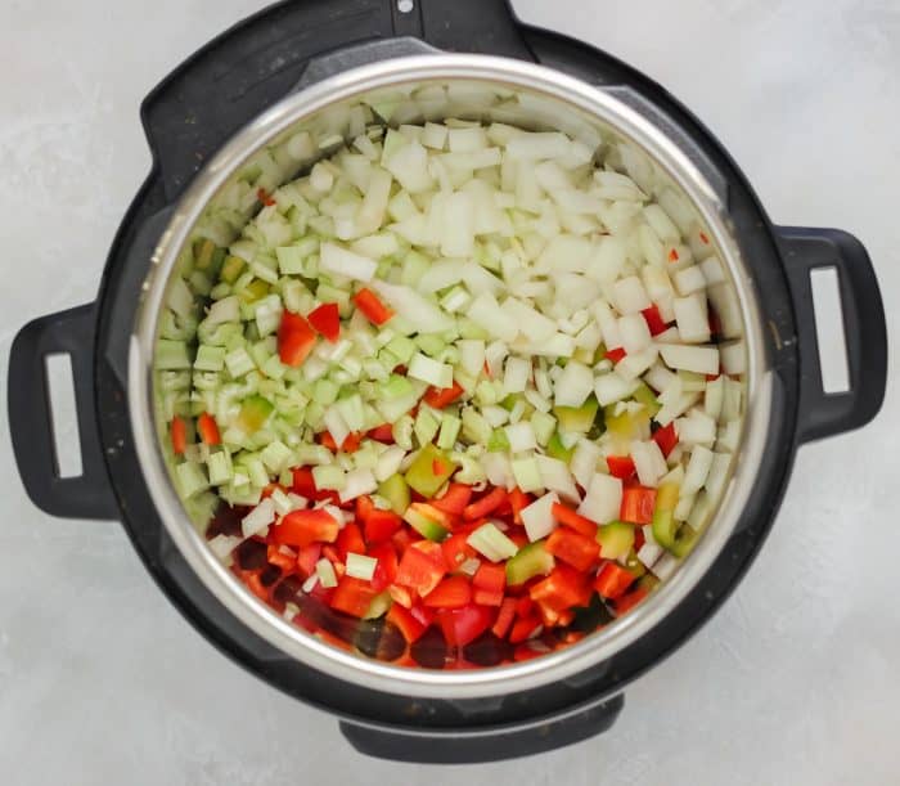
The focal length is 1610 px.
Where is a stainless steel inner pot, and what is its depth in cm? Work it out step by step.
Location: (314, 142)
Edge pixels: (412, 59), (468, 697)
Span in the image = √((468 − 412)² + (697 − 59)²) = 640 px
Real span ≈ 23.8 cm
Depth = focal length × real span / span in the image = 1610 × 23.8 / 640 = 59.9 cm
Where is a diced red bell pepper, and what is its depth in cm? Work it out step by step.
Location: (305, 529)
Edge pixels: (269, 533), (338, 524)
Span in the image = √((338 − 269)² + (533 − 524)²) = 70 px
Real span ≈ 2.8 cm
Depth = focal length × real span / span in the image = 1610 × 2.8 / 70 = 64.4 cm
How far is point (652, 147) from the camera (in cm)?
59.0
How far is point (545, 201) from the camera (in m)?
0.646
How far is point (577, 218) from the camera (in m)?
0.645
